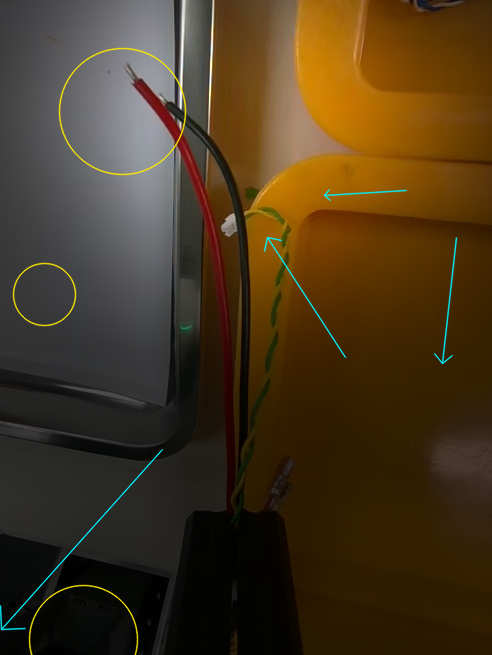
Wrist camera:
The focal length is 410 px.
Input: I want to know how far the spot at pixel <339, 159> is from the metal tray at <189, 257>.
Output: 3.4 inches.
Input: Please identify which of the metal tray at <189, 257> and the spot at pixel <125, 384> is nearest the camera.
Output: The metal tray at <189, 257>.
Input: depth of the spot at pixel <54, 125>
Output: 7.2 inches.
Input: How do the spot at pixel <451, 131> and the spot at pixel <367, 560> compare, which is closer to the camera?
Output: The spot at pixel <451, 131>.
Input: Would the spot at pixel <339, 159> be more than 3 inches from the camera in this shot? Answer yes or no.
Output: Yes.
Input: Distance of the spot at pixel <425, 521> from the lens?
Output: 9.4 inches.
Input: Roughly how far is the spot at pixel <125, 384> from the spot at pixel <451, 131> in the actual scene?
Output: 7.8 inches.
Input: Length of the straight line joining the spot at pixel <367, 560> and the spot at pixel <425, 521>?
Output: 2.0 inches.
